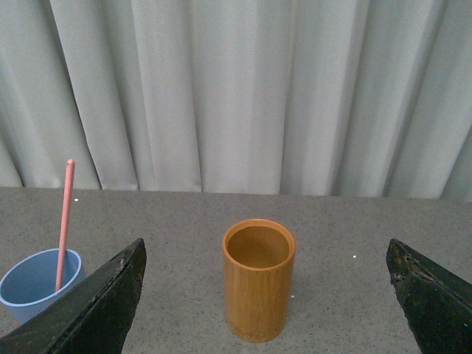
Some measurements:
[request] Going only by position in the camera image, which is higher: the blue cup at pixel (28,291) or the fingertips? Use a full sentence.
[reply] In the camera image, the fingertips appear higher than the blue cup at pixel (28,291).
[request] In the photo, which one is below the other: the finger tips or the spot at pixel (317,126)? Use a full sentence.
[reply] In the photo, the finger tips are below the spot at pixel (317,126).
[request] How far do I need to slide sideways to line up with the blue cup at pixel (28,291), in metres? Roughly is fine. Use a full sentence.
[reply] Measured sideways from the fingers, the position of the blue cup at pixel (28,291) is 0.25m to the left.
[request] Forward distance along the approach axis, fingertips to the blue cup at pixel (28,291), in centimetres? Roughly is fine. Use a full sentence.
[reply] The approach depth from the fingertips to the blue cup at pixel (28,291) is about 15cm.
